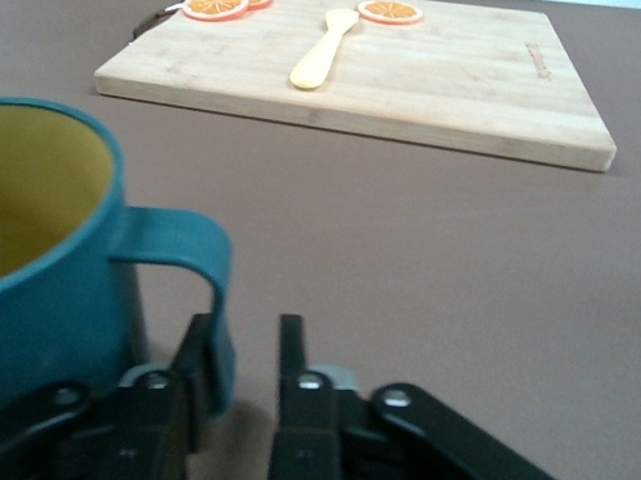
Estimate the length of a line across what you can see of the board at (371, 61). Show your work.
Real size: about 32.8 cm
Edges: (150, 27), (589, 96)
Size in pixels = sqrt((589 - 150)^2 + (96 - 27)^2) = 444 px
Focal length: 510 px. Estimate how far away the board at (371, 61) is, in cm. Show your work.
Depth = focal length * real size / size in pixels = 510 * 32.8 / 444 = 37.7 cm
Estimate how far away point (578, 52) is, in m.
0.44
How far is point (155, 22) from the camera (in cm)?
45.8
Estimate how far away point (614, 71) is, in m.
0.41
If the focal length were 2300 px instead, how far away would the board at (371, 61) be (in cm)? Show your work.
Depth = focal length * real size / size in pixels = 2300 * 32.8 / 444 = 169.9 cm
